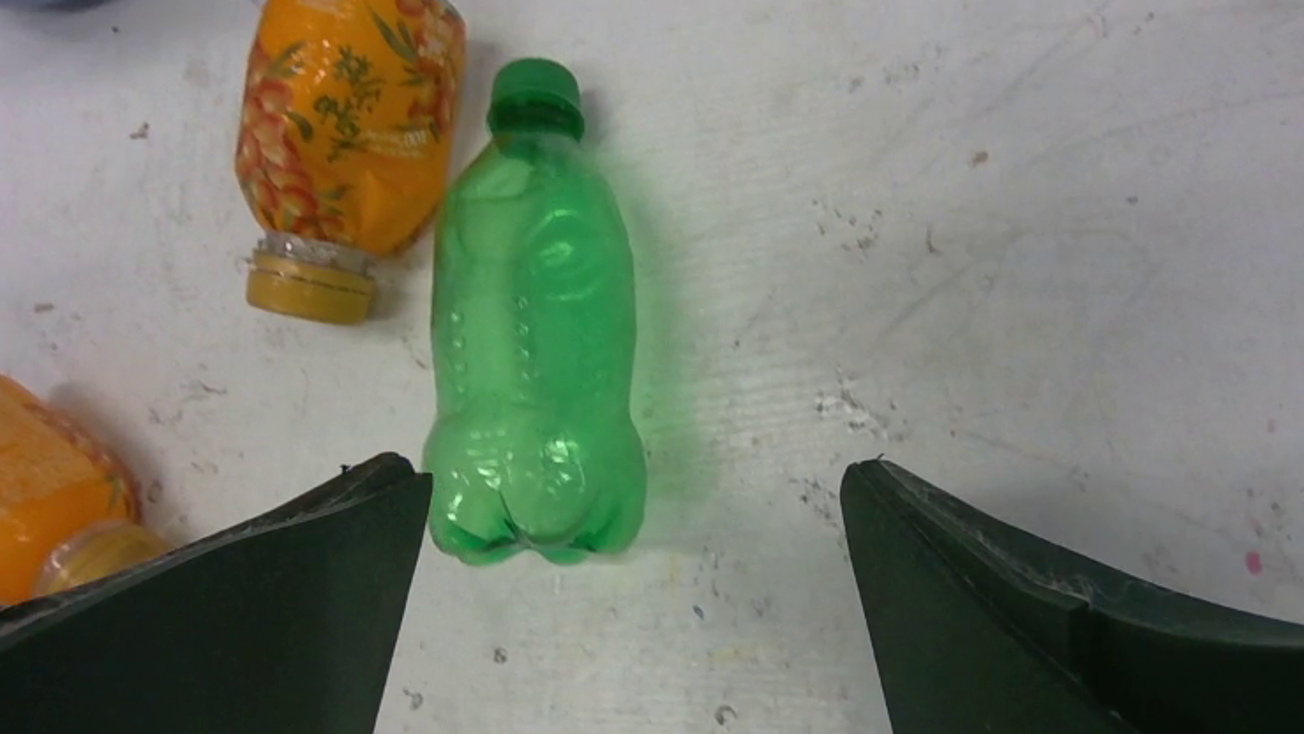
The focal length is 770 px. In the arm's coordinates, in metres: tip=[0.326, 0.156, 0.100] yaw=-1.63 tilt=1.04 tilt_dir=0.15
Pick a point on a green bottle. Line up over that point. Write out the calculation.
Green bottle: pixel (535, 466)
Where the gripper would land: (737, 474)
Gap right in the image ≈ -0.035 m
Gap up in the image ≈ 0.002 m
Image right, in the arm's axes = (cos(yaw), sin(yaw)) = (cos(-1.63), sin(-1.63)) = (-0.059, -0.998)
Image up, in the arm's axes = (-sin(yaw), cos(yaw)) = (0.998, -0.059)
Move = gap right · image right + gap up · image up = -0.035 · (-0.059, -0.998) + 0.002 · (0.998, -0.059) = (0.004, 0.035) m
New position = tip + move = (0.326, 0.156) + (0.004, 0.035) = (0.330, 0.191) m
Length of the move = √(0.004² + 0.035²) = 0.035 m
Lined up already (within 0.02 m)? 0.035 ≥ 0.02, so no
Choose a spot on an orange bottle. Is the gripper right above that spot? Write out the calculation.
Orange bottle: pixel (22, 501)
Where the gripper would land: (737, 474)
Gap right in the image ≈ -0.248 m
Gap up in the image ≈ -0.010 m
Image right, in the arm's axes = (cos(yaw), sin(yaw)) = (cos(-1.63), sin(-1.63)) = (-0.059, -0.998)
Image up, in the arm's axes = (-sin(yaw), cos(yaw)) = (0.998, -0.059)
Move = gap right · image right + gap up · image up = -0.248 · (-0.059, -0.998) + (-0.010) · (0.998, -0.059) = (0.005, 0.248) m
New position = tip + move = (0.326, 0.156) + (0.005, 0.248) = (0.331, 0.404) m
Length of the move = √(0.005² + 0.248²) = 0.248 m
Lined up (within 0.02 m)? 0.248 ≥ 0.02, so no
